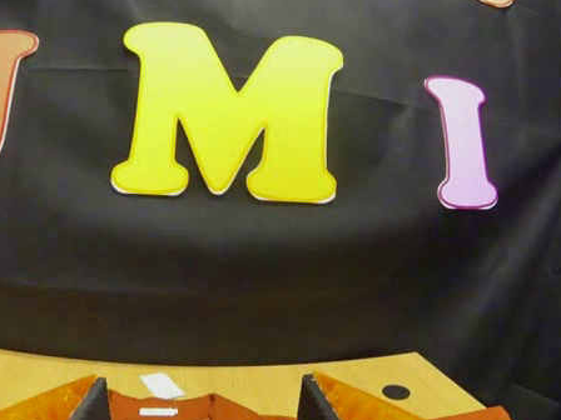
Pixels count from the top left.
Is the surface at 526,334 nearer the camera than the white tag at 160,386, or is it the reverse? the white tag at 160,386
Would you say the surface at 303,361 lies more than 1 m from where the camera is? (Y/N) N
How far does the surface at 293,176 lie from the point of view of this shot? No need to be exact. 0.62 m
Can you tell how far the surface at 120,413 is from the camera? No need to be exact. 0.47 m
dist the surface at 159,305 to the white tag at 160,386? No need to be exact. 0.16 m
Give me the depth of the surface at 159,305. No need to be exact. 0.59 m
